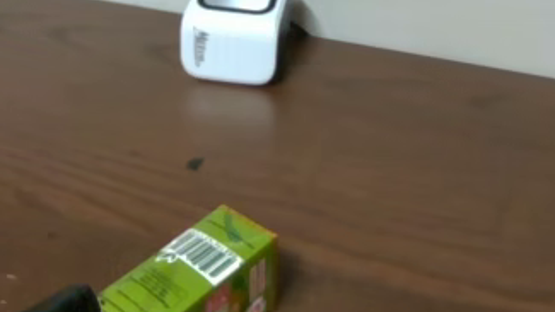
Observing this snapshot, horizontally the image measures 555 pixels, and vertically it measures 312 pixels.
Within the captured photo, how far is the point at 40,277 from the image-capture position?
328mm

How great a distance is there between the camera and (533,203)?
0.372 meters

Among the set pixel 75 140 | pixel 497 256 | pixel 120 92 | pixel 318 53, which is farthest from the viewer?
pixel 318 53

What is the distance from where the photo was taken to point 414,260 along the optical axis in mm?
332

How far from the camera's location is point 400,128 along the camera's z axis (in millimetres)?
454

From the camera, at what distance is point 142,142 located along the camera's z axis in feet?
1.435

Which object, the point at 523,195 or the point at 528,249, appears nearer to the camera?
the point at 528,249

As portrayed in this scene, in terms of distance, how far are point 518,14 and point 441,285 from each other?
1.063 ft

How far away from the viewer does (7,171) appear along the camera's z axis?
0.408 m

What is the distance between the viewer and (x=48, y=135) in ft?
1.464

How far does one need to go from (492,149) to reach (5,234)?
0.342 metres

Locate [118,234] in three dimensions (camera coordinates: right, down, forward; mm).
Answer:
(-93, 47, 355)

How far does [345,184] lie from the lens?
1.291 ft

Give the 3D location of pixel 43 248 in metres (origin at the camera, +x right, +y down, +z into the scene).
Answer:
(-0.131, 0.052, 0.347)

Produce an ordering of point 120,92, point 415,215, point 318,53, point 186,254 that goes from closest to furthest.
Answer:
point 186,254 → point 415,215 → point 120,92 → point 318,53

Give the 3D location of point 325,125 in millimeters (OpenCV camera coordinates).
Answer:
(41, -25, 459)

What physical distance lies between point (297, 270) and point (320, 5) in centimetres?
34.5

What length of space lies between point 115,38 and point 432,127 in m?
0.341

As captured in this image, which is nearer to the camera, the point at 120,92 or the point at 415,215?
the point at 415,215

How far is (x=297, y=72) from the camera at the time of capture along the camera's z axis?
0.537 meters

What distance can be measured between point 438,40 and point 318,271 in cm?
33.0

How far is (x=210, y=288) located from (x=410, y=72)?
14.45 inches

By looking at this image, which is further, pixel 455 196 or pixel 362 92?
pixel 362 92
